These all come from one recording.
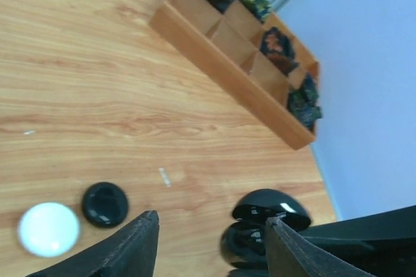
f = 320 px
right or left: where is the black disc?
left
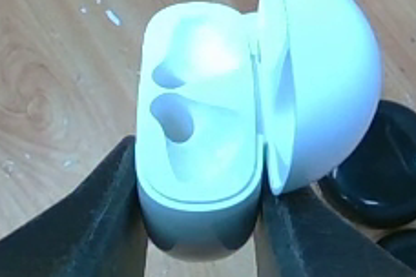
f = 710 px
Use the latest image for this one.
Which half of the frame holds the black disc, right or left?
right
